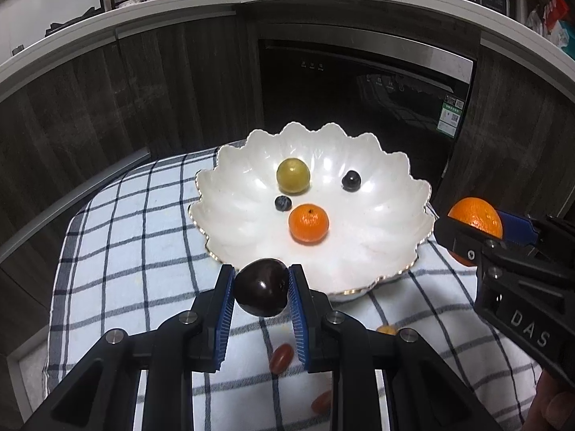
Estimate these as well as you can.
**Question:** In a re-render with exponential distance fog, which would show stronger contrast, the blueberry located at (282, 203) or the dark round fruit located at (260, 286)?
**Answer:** the dark round fruit

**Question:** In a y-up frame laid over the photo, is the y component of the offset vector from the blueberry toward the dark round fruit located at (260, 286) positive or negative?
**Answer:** negative

